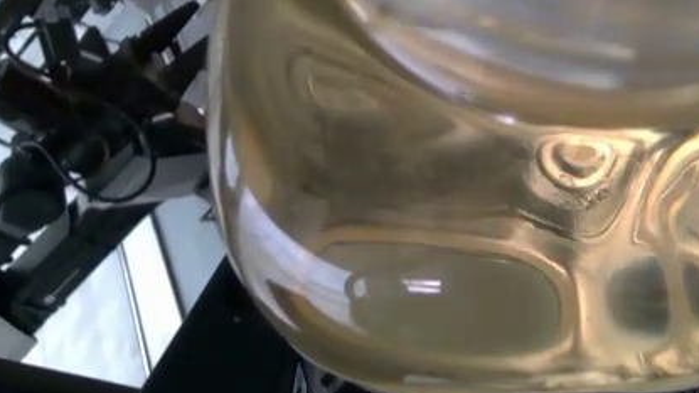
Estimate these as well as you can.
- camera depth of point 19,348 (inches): 28.3
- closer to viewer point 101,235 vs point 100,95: point 100,95
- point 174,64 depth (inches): 25.7
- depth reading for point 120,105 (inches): 24.0
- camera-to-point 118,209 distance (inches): 26.6
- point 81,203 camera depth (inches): 26.1
